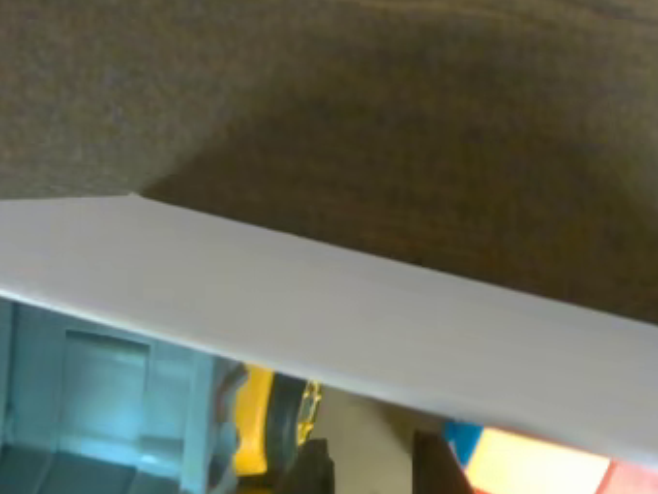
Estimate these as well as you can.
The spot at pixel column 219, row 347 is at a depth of 2.9 inches.
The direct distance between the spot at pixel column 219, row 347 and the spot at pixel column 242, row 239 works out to 3.2 inches.
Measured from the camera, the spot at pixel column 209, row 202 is 7.2 inches away.
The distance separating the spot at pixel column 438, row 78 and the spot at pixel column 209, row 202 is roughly 2.9 inches.
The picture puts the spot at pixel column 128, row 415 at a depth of 4.7 inches.
